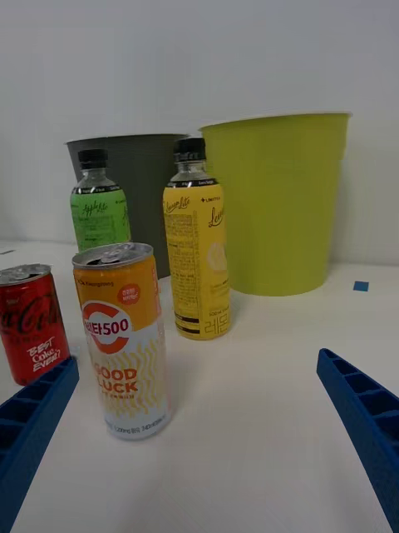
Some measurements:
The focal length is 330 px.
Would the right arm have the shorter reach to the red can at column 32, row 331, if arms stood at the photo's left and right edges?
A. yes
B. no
B.
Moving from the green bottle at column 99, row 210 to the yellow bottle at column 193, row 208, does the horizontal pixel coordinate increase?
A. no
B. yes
B.
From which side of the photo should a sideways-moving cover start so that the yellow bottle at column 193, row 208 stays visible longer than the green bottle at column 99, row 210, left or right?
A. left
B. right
A.
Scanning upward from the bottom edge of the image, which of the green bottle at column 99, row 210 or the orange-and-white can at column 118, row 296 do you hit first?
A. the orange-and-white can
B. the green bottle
A.
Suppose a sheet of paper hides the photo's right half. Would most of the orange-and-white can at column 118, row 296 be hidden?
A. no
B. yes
A.
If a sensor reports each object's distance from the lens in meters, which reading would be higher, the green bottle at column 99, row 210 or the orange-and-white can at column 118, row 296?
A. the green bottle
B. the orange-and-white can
A.
